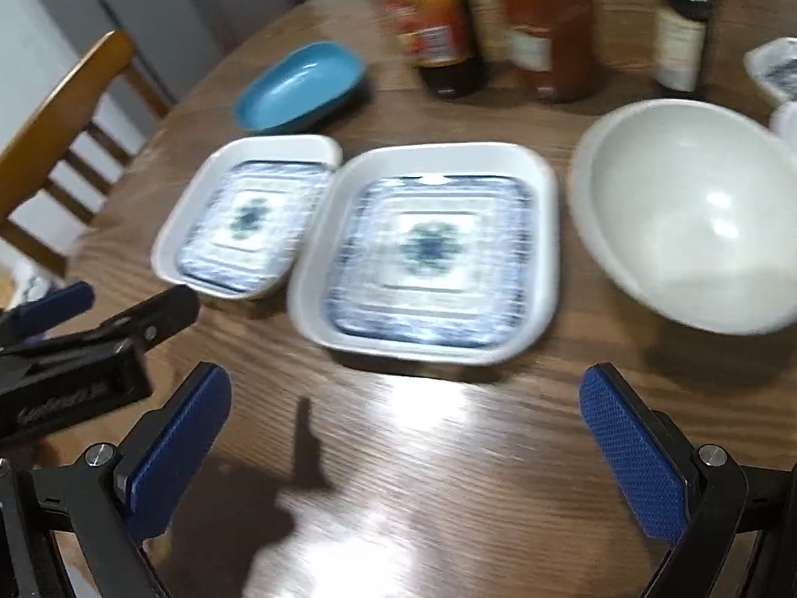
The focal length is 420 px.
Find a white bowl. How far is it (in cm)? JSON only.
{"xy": [698, 212], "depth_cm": 21.0}
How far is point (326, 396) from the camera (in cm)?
22.4
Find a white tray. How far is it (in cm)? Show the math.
Pixel: (429, 243)
Edges: (303, 250), (557, 255)
Apparent size = √((557 − 303)² + (255 − 250)²) = 254 px
Physical size ≈ 16.0 cm
Depth = focal length × physical size ÷ apparent size = 420 × 16.0 ÷ 254 = 26.5 cm
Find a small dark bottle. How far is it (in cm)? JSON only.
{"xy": [686, 9], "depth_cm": 20.3}
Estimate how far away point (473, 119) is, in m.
0.317
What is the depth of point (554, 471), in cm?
16.9
